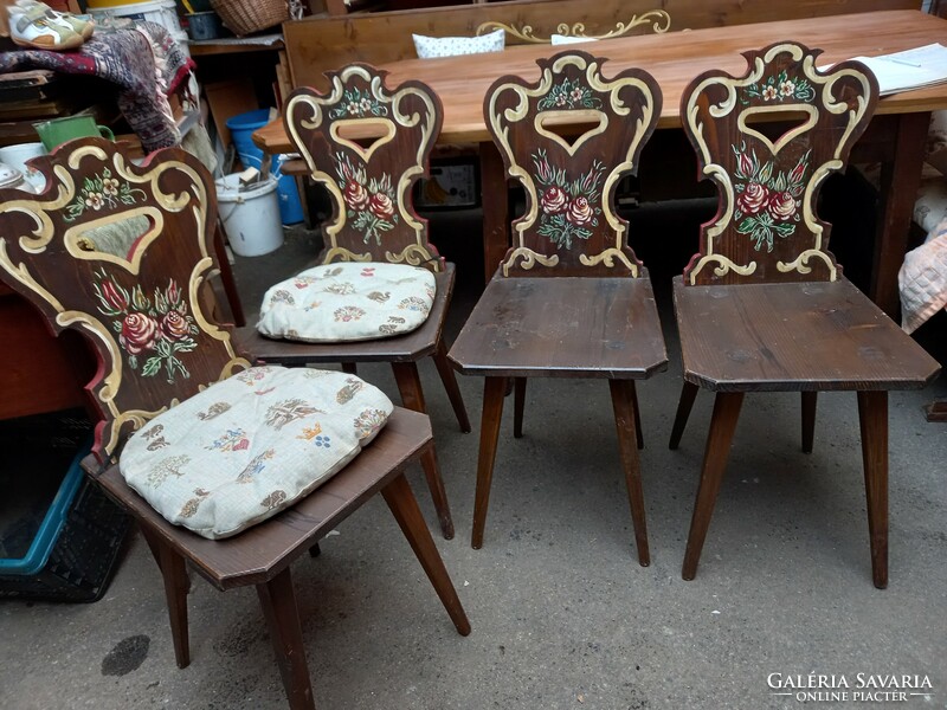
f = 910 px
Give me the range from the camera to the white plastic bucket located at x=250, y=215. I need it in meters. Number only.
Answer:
2.769
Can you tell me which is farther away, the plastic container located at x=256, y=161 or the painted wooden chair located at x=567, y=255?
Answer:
plastic container
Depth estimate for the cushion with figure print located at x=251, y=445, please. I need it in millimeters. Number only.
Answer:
1203
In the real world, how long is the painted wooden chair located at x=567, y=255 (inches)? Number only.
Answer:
33.4
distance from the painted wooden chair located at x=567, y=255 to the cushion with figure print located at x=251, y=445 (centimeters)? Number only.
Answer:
68.2
